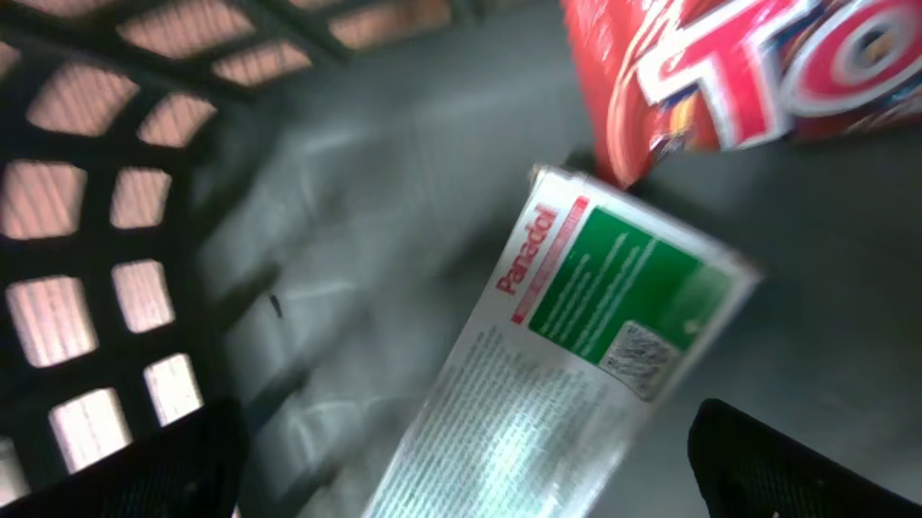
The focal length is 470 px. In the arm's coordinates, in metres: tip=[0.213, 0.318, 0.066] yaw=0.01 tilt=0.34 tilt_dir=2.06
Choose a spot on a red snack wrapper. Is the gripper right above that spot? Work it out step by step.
Red snack wrapper: at (715, 74)
Going straight down, the gripper lands at: (476, 379)
Offset right in the picture ≈ 0.050 m
Offset up in the picture ≈ 0.072 m
Picture right, in the arm's axes = (cos(yaw), sin(yaw)) = (cos(0.01), sin(0.01)) = (1.000, 0.010)
Picture up, in the arm's axes = (-sin(yaw), cos(yaw)) = (-0.010, 1.000)
Move = offset right × picture right + offset up × picture up = 0.050 × (1.000, 0.010) + 0.072 × (-0.010, 1.000) = (0.049, 0.072) m
New position = tip + move = (0.213, 0.318) + (0.049, 0.072) = (0.262, 0.390) m
Length of the move = √(0.049² + 0.072²) = 0.087 m
Lined up (within 0.02 m)? 0.087 ≥ 0.02, so no
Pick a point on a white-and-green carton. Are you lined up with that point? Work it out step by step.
White-and-green carton: at (615, 292)
Going straight down, the gripper lands at: (476, 379)
Offset right in the picture ≈ 0.032 m
Offset up in the picture ≈ 0.025 m
Picture right, in the arm's axes = (cos(yaw), sin(yaw)) = (cos(0.01), sin(0.01)) = (1.000, 0.010)
Picture up, in the arm's axes = (-sin(yaw), cos(yaw)) = (-0.010, 1.000)
Move = offset right × picture right + offset up × picture up = 0.032 × (1.000, 0.010) + 0.025 × (-0.010, 1.000) = (0.032, 0.025) m
New position = tip + move = (0.213, 0.318) + (0.032, 0.025) = (0.245, 0.343) m
Length of the move = √(0.032² + 0.025²) = 0.041 m
Lined up (within 0.02 m)? 0.041 ≥ 0.02, so no
